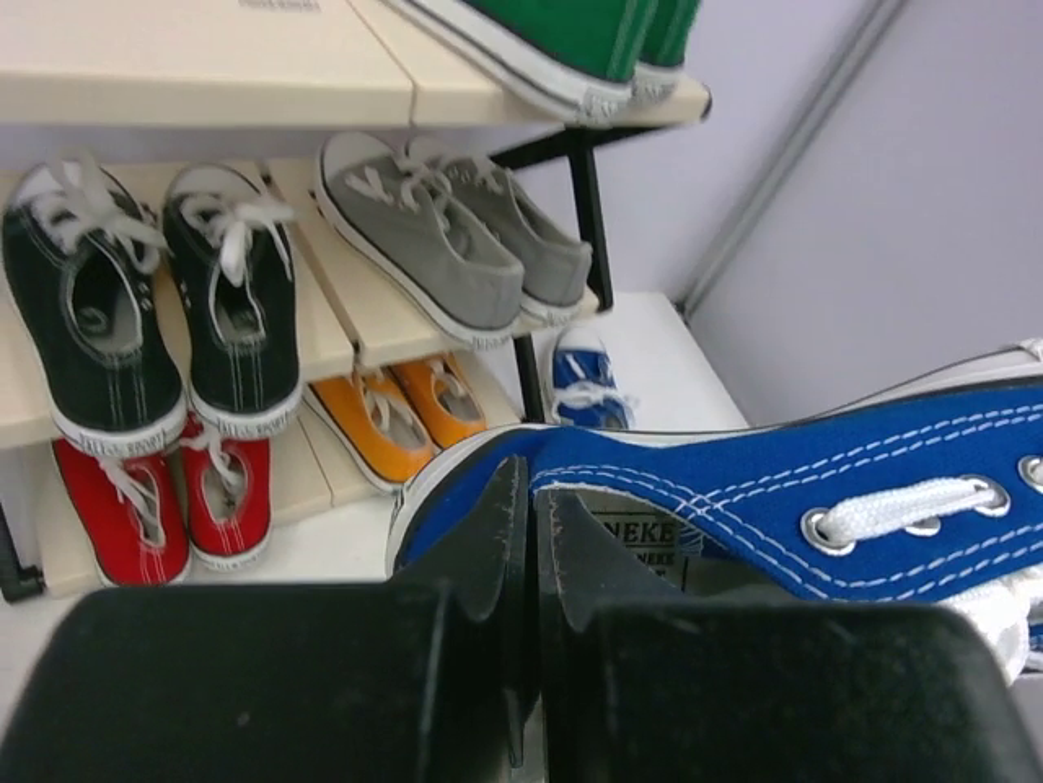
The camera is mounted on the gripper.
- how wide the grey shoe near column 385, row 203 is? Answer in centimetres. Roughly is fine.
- Approx. 8 centimetres.
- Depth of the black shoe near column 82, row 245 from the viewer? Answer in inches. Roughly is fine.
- Approx. 14 inches.
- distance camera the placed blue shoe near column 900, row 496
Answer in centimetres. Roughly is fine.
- Approx. 13 centimetres.
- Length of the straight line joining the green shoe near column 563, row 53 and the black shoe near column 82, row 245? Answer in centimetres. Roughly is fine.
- Approx. 28 centimetres.
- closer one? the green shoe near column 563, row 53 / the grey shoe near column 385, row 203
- The green shoe.
